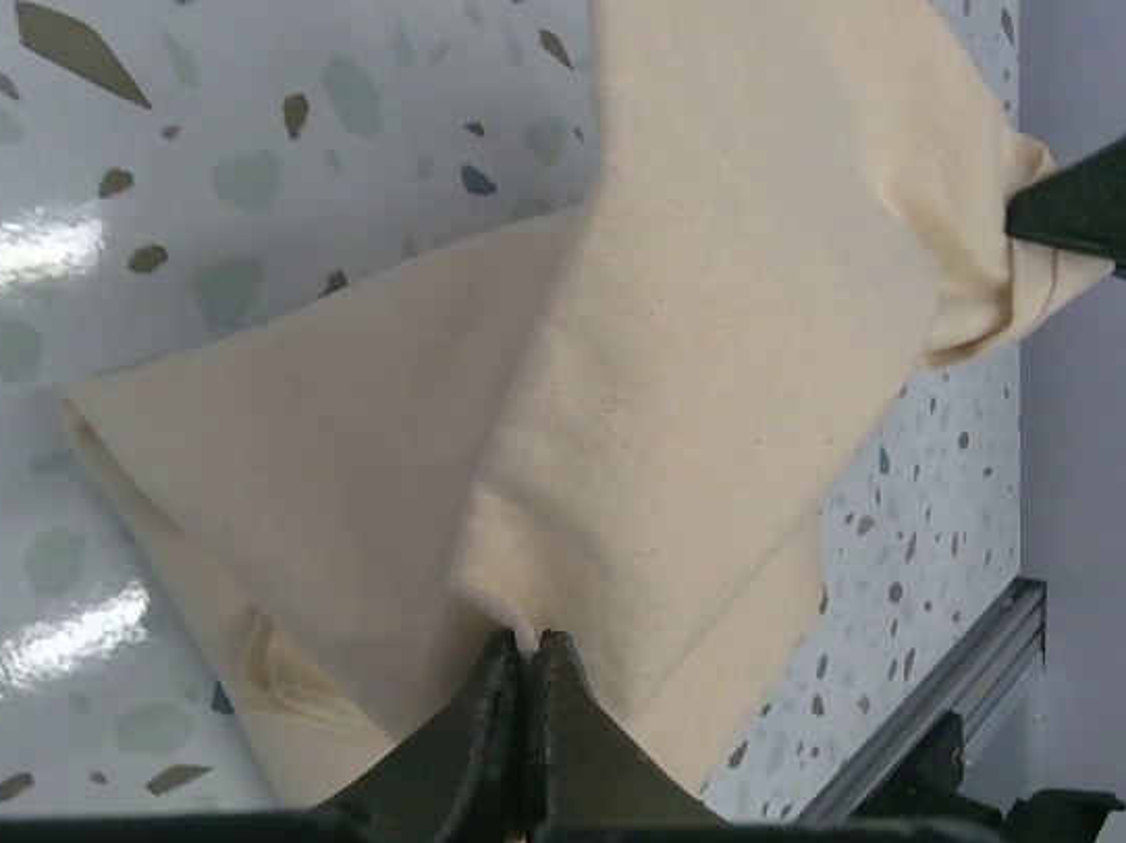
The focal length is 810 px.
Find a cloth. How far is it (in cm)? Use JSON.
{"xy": [582, 420], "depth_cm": 14.9}
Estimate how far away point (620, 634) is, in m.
0.151
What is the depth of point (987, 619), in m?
0.706
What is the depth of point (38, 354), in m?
0.207
